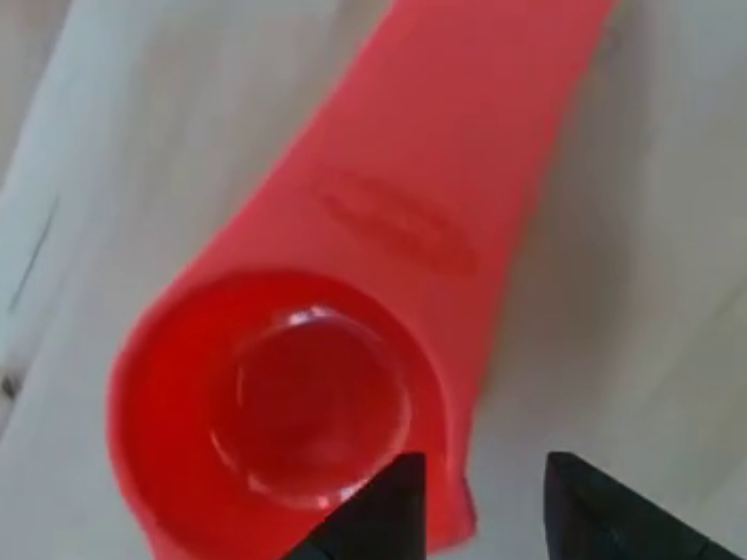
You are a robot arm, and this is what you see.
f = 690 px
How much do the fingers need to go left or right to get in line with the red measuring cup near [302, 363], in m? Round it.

left 0.04 m

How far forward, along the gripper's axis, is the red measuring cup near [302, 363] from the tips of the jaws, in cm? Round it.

3 cm

